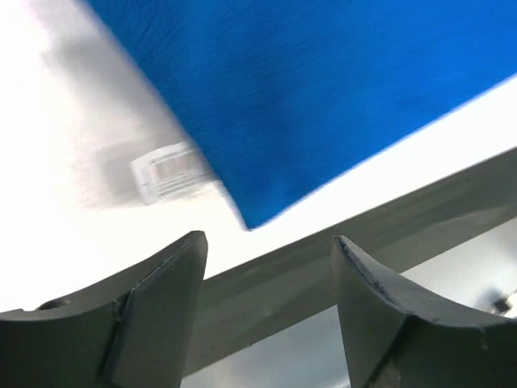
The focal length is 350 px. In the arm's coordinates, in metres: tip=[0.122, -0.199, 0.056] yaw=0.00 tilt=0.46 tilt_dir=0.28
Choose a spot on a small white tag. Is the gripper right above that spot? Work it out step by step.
Small white tag: pixel (173, 169)
Going straight down, the gripper lands at: (236, 186)
Gap right in the picture ≈ -0.028 m
Gap up in the picture ≈ 0.020 m
Picture right, in the arm's axes = (cos(yaw), sin(yaw)) = (cos(0.00), sin(0.00)) = (1.000, 0.000)
Picture up, in the arm's axes = (-sin(yaw), cos(yaw)) = (0.000, 1.000)
Move = gap right * picture right + gap up * picture up = -0.028 * (1.000, 0.000) + 0.020 * (0.000, 1.000) = (-0.028, 0.020) m
Target = tip + move = (0.122, -0.199) + (-0.028, 0.020) = (0.094, -0.179) m
Length of the move = sqrt((-0.028)^2 + 0.020^2) = 0.034 m
Lined up (within 0.02 m)? 0.034 >= 0.02, so no
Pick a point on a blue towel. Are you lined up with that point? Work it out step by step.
Blue towel: pixel (292, 82)
Going straight down, the gripper lands at: (236, 186)
Gap right in the picture ≈ 0.023 m
Gap up in the picture ≈ 0.056 m
Picture right, in the arm's axes = (cos(yaw), sin(yaw)) = (cos(0.00), sin(0.00)) = (1.000, 0.000)
Picture up, in the arm's axes = (-sin(yaw), cos(yaw)) = (0.000, 1.000)
Move = gap right * picture right + gap up * picture up = 0.023 * (1.000, 0.000) + 0.056 * (0.000, 1.000) = (0.023, 0.056) m
Target = tip + move = (0.122, -0.199) + (0.023, 0.056) = (0.145, -0.143) m
Length of the move = sqrt(0.023^2 + 0.056^2) = 0.061 m
Lined up (within 0.02 m)? 0.061 >= 0.02, so no
